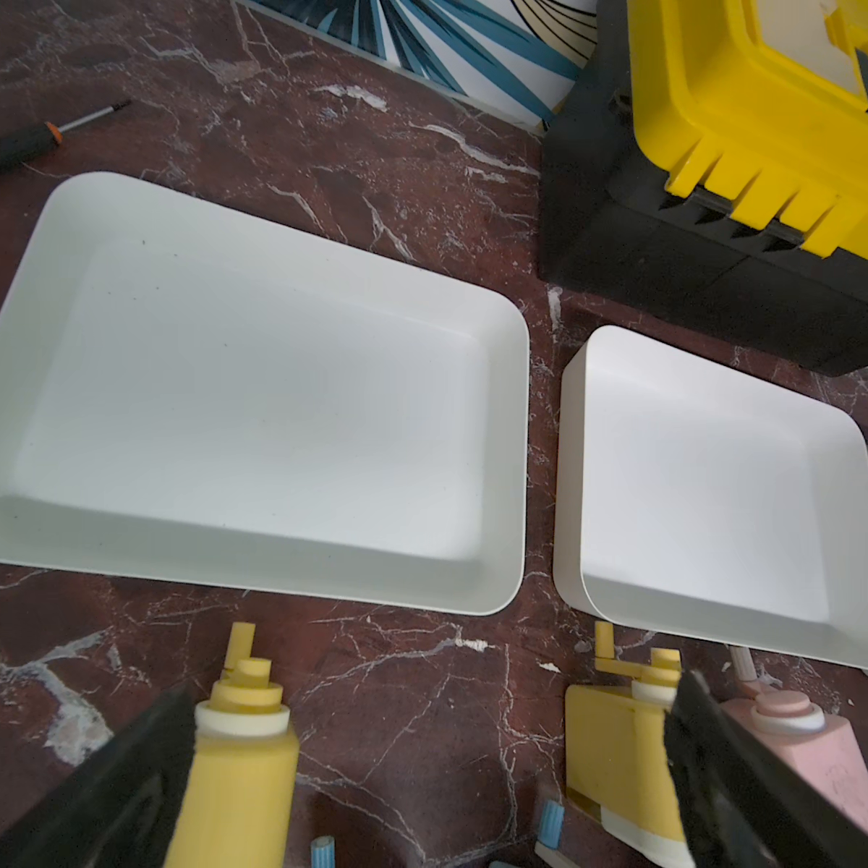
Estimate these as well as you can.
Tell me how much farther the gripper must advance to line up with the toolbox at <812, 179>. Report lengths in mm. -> The toolbox at <812, 179>: 228 millimetres.
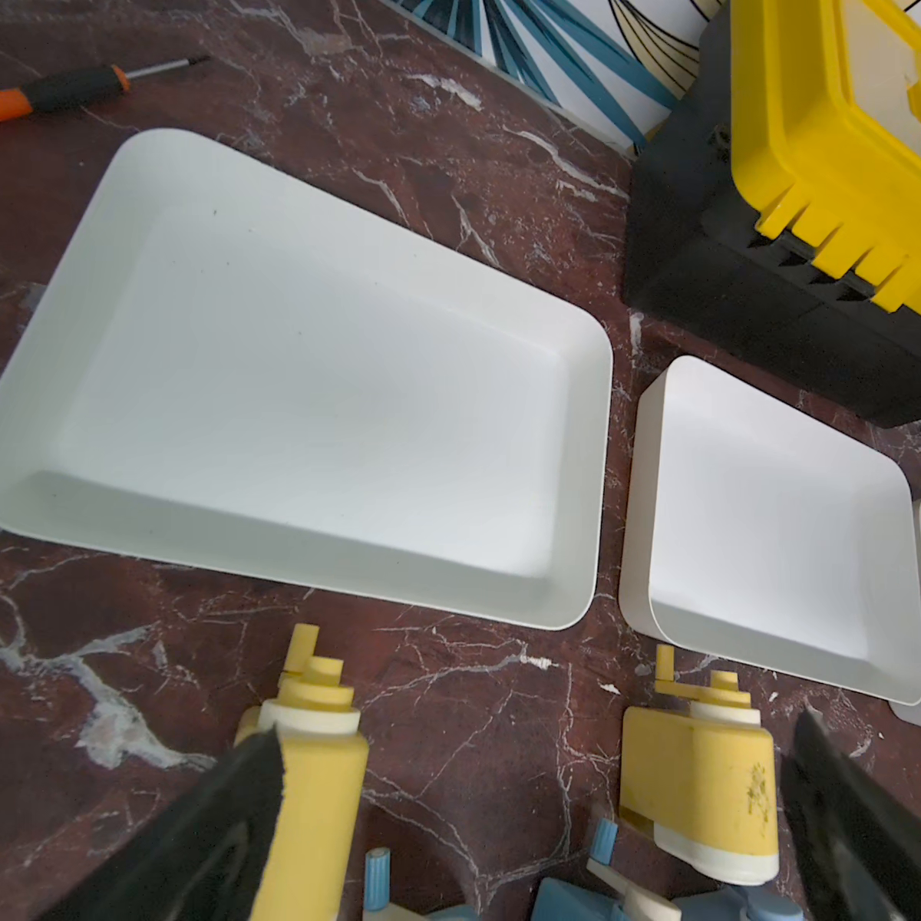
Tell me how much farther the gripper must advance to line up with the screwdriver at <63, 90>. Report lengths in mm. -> The screwdriver at <63, 90>: 244 millimetres.
